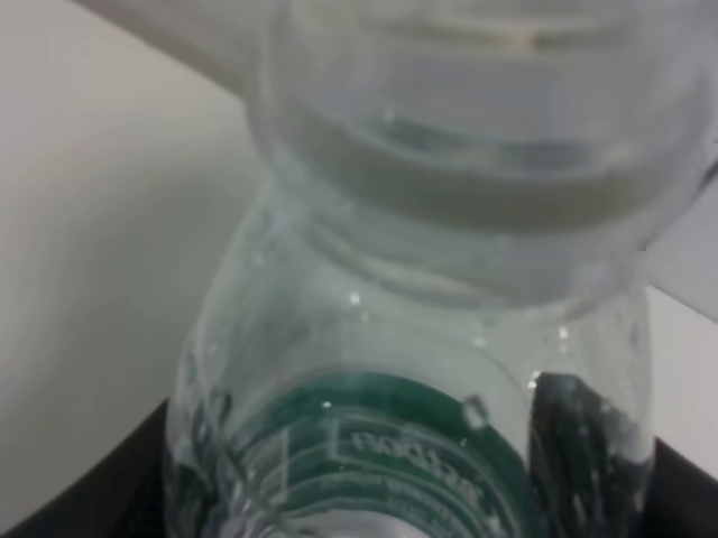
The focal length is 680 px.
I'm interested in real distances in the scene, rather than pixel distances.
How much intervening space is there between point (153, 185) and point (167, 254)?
0.027m

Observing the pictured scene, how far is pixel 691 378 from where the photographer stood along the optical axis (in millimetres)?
236

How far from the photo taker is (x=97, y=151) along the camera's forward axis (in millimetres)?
227

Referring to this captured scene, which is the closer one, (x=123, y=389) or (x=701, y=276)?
(x=123, y=389)

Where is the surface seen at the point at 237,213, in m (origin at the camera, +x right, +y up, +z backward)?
(-0.041, 0.019, -0.228)

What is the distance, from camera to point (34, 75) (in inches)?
9.32

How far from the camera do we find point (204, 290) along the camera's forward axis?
0.684ft

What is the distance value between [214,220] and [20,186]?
0.192 feet

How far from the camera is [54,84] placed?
237 millimetres

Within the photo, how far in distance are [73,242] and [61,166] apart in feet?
0.095

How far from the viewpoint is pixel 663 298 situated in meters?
0.254

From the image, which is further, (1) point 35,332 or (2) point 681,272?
(2) point 681,272

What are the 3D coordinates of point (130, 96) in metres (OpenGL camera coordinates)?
(-0.081, 0.061, -0.243)

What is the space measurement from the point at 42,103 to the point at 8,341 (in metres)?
0.088

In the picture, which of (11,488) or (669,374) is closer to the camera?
(11,488)

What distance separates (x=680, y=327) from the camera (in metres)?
0.247

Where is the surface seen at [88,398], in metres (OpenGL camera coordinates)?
(-0.073, -0.035, -0.184)

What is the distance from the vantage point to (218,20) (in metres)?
0.272

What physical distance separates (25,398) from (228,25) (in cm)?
16.4

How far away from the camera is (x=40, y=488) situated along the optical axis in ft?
0.556
